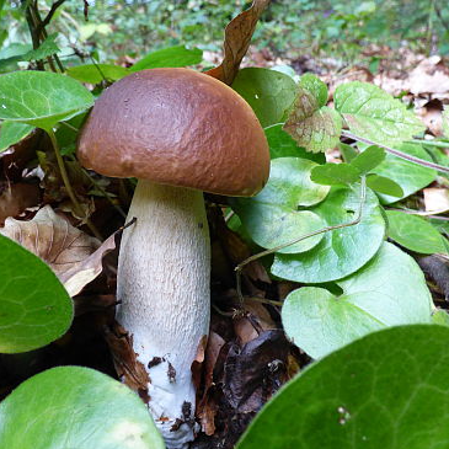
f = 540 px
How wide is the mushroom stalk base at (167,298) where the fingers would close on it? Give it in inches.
about 1.4 inches

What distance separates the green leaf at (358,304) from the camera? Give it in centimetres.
about 19.4 centimetres

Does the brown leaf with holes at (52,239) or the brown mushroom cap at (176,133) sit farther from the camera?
the brown leaf with holes

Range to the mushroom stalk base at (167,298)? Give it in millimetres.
about 216 millimetres

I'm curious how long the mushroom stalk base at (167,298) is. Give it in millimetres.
about 106 millimetres

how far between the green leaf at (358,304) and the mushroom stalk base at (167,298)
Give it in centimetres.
about 7.3 centimetres

